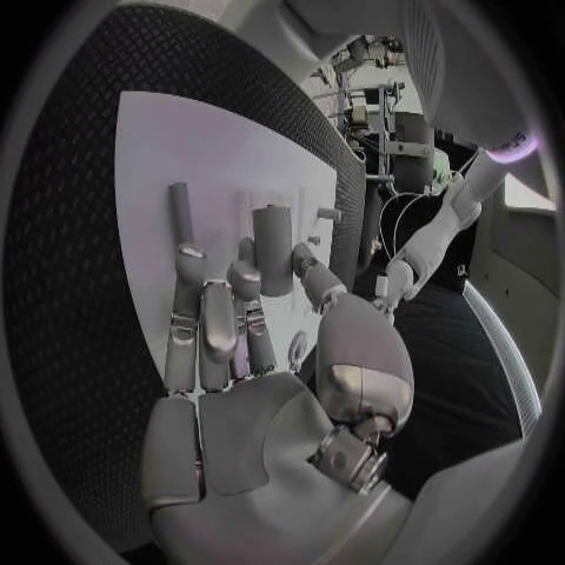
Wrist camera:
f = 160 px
How far into the scene is point (172, 188), counting from the camera? Give it in cm.
approx. 9.0 centimetres
30 centimetres — is point (266, 174) closer than that to the camera? (Y/N)
Y
In the actual world, point (411, 178) is how far from point (152, 211)? Give it in cm.
approx. 140.1 centimetres
